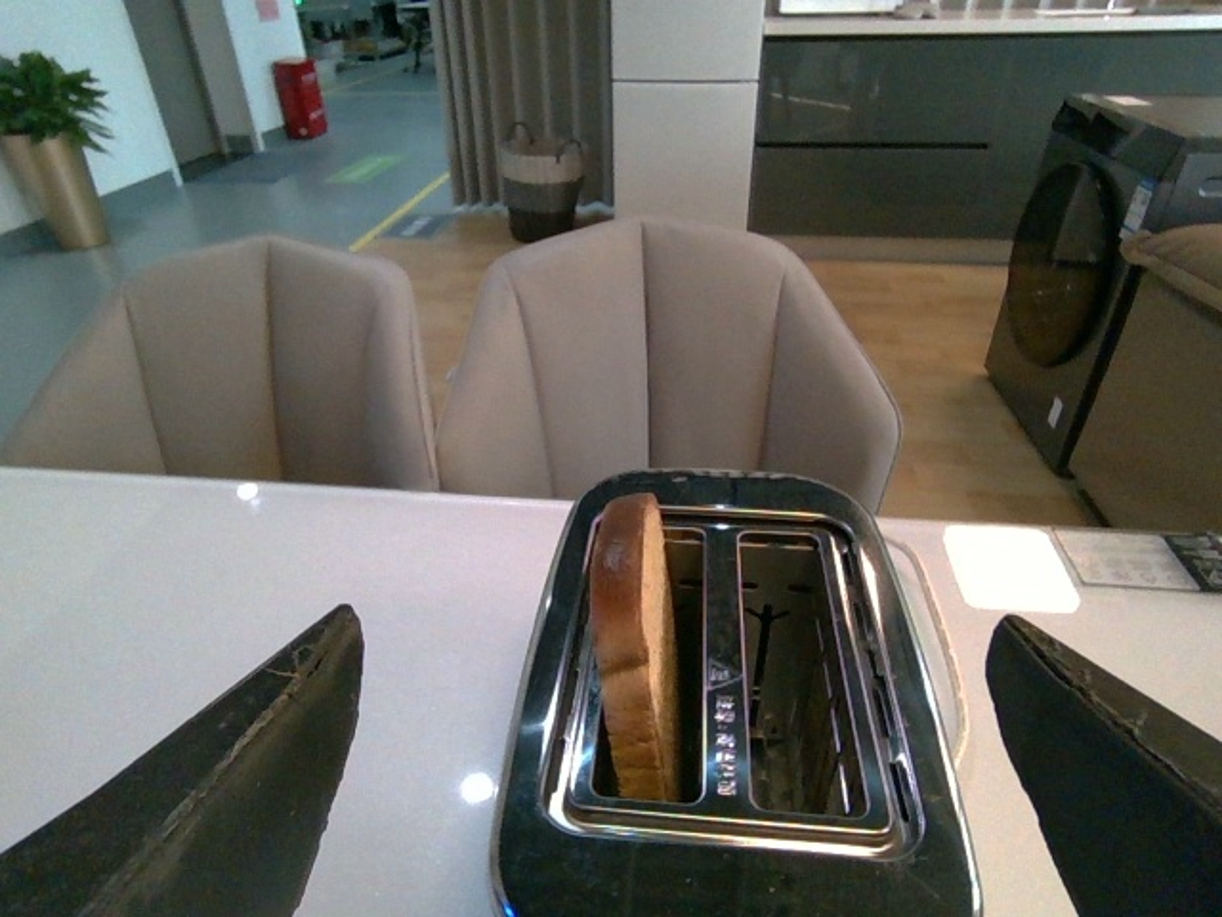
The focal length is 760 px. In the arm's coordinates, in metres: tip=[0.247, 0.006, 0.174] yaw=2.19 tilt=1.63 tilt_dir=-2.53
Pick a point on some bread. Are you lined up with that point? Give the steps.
Bread: pixel (631, 648)
Spot straight below the gripper: below the image
Offset right in the image ≈ -0.003 m
Offset up in the image ≈ 0.119 m
Image right, in the arm's axes = (cos(yaw), sin(yaw)) = (cos(2.19), sin(2.19)) = (-0.580, 0.814)
Image up, in the arm's axes = (-sin(yaw), cos(yaw)) = (-0.814, -0.580)
Move = offset right × image right + offset up × image up = -0.003 × (-0.580, 0.814) + 0.119 × (-0.814, -0.580) = (-0.095, -0.071) m
New position = tip + move = (0.247, 0.006) + (-0.095, -0.071) = (0.152, -0.065) m
Length of the move = √((-0.095)² + (-0.071)²) = 0.119 m
Lined up (within 0.02 m)? 0.119 ≥ 0.02, so no
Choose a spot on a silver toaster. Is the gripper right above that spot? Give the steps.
Silver toaster: pixel (736, 870)
Spot straight below the gripper: below the image
Offset right in the image ≈ 0.026 m
Offset up in the image ≈ 0.065 m
Image right, in the arm's axes = (cos(yaw), sin(yaw)) = (cos(2.19), sin(2.19)) = (-0.580, 0.814)
Image up, in the arm's axes = (-sin(yaw), cos(yaw)) = (-0.814, -0.580)
Move = offset right × image right + offset up × image up = 0.026 × (-0.580, 0.814) + 0.065 × (-0.814, -0.580) = (-0.068, -0.017) m
New position = tip + move = (0.247, 0.006) + (-0.068, -0.017) = (0.179, -0.011) m
Length of the move = √((-0.068)² + (-0.017)²) = 0.070 m
Lined up (within 0.02 m)? 0.070 ≥ 0.02, so no
